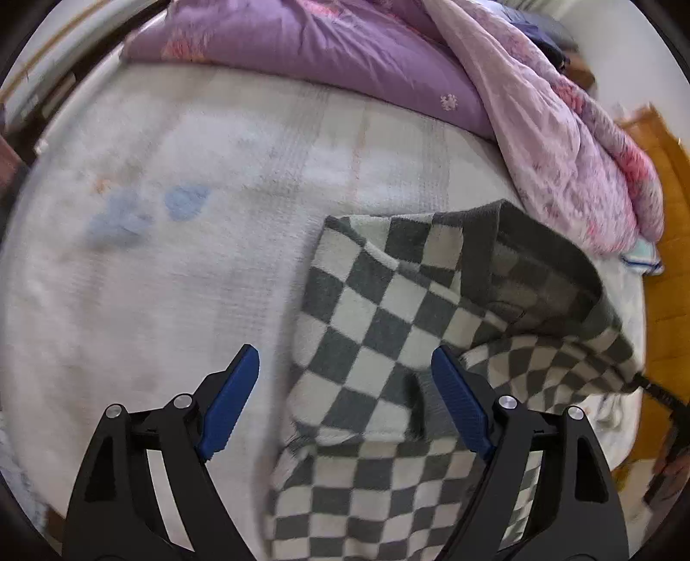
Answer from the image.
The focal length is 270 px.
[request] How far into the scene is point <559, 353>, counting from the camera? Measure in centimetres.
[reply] Approximately 30.3 centimetres.
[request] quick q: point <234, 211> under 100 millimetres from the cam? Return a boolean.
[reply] false
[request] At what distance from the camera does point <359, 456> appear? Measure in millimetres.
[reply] Maybe 254 millimetres.
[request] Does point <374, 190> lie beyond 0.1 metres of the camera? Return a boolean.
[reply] true
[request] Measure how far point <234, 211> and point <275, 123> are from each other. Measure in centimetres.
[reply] It's about 15.6 centimetres.
